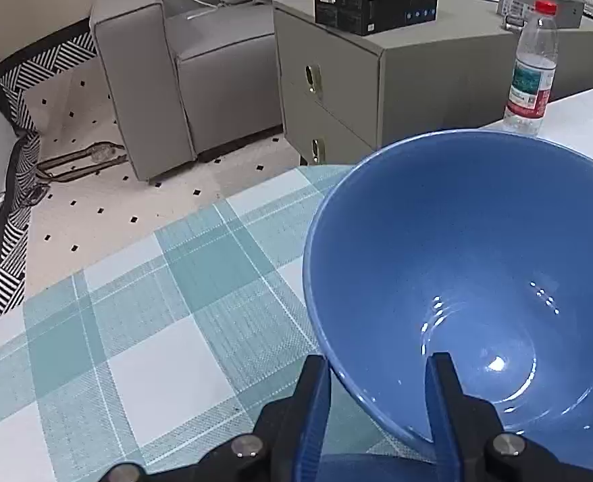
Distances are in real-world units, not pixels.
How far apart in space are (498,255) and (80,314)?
315mm

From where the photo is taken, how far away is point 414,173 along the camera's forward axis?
0.622 ft

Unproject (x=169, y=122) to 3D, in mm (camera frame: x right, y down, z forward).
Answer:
(-361, -323, 1082)

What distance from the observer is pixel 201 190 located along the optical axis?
3.761ft

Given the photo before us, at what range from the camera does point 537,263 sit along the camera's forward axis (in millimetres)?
190

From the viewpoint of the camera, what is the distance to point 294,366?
262mm

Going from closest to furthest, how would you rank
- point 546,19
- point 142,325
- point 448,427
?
1. point 448,427
2. point 142,325
3. point 546,19

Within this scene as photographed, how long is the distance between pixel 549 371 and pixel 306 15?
28.21 inches

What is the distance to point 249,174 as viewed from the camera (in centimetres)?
117.0

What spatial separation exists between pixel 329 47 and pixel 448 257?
56.7cm

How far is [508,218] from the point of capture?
0.643ft

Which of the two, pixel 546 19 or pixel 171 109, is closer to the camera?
pixel 546 19

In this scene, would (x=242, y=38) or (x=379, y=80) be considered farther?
(x=242, y=38)

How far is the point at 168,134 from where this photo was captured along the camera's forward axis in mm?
1103

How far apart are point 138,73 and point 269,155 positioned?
0.47 m

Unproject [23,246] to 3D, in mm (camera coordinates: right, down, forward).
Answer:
(-859, 6, 1084)

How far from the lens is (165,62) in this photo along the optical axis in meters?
0.96

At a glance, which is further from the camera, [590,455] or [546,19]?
[546,19]

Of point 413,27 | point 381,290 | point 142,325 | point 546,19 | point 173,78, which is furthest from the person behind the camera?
point 173,78

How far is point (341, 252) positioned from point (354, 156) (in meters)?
0.61

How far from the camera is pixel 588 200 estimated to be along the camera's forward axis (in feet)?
0.56

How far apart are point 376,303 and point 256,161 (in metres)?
1.08

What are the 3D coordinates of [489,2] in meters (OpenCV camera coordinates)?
(0.404, -0.550, 0.749)
